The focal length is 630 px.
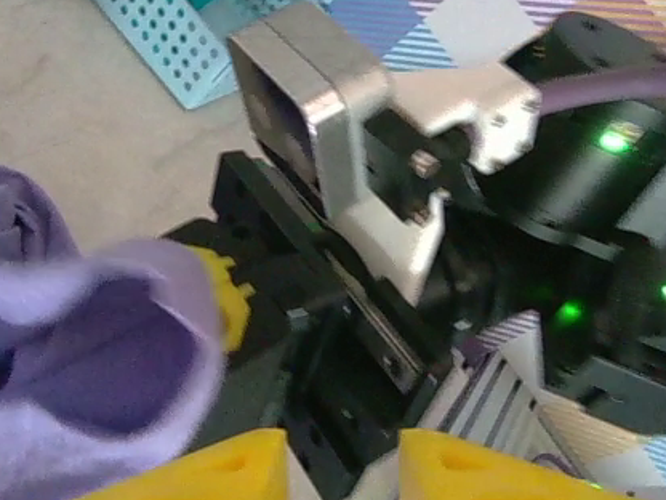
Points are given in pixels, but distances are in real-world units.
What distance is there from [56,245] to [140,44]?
0.867 feet

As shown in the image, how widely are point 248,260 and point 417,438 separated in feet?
0.34

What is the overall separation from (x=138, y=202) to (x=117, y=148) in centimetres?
5.2

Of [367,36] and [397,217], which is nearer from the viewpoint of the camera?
[397,217]

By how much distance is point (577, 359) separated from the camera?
228 millimetres

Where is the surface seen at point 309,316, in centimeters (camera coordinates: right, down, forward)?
(-0.6, 1.7, 16.7)

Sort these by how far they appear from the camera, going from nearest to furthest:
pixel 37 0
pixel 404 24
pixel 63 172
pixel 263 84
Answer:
pixel 263 84 < pixel 63 172 < pixel 37 0 < pixel 404 24

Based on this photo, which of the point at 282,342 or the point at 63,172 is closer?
the point at 282,342

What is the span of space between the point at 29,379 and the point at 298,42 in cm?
10.5

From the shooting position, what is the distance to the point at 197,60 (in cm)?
54.7

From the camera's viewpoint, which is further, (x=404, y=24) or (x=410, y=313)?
(x=404, y=24)

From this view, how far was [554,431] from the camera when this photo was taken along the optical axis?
74.2cm

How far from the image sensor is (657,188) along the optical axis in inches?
7.77

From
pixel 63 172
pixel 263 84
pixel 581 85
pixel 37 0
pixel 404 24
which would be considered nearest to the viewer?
pixel 263 84

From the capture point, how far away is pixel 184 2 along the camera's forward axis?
1.716ft

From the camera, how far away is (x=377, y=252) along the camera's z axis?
7.19 inches

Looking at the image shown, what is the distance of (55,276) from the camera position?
0.494 ft

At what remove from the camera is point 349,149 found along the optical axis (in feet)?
0.47

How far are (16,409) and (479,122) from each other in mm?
130

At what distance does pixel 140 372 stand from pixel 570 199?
0.14m

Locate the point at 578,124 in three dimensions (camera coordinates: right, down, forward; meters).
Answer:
(0.073, -0.037, 0.184)

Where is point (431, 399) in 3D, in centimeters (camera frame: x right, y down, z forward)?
(2.7, 4.0, 17.2)

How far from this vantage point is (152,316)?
0.16m
